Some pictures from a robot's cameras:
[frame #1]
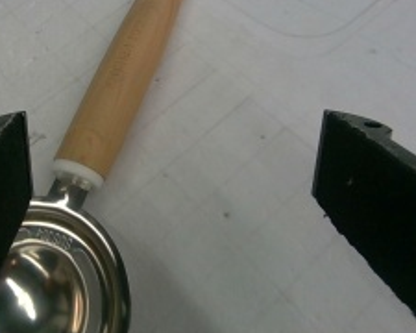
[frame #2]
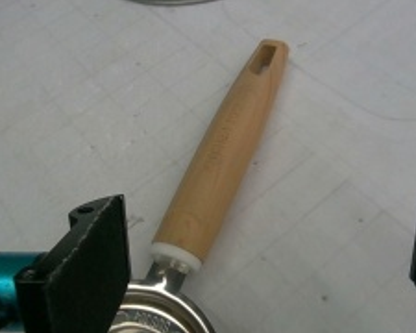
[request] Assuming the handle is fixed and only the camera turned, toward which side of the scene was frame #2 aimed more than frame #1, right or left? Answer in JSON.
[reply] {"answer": "left"}
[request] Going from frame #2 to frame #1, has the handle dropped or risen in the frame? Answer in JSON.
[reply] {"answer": "risen"}
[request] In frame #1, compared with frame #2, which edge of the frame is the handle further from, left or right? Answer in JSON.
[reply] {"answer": "right"}
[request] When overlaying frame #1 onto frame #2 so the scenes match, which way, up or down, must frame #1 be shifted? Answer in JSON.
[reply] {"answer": "down"}
